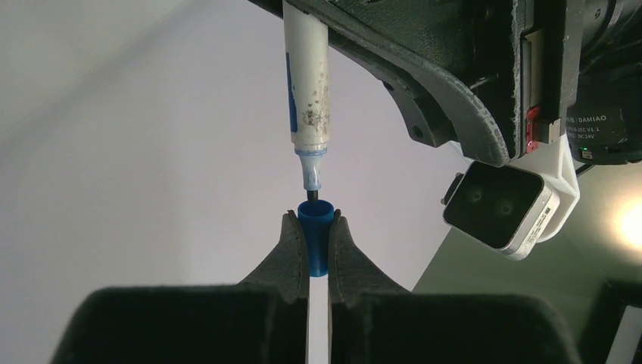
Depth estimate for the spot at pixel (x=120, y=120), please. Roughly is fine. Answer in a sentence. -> It's 70cm away.
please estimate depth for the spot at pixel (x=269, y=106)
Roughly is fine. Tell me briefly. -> 83cm or so.
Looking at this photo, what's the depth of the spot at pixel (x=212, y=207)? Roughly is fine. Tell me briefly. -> 76cm from the camera.
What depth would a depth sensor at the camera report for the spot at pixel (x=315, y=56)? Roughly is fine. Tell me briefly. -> Roughly 11cm from the viewpoint.
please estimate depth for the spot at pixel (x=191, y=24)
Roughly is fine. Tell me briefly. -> 77cm from the camera.
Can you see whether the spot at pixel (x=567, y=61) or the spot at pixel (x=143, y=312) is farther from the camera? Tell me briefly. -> The spot at pixel (x=567, y=61).
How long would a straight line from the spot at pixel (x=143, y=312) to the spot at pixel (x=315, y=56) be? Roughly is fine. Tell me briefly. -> Best guess: 10cm.
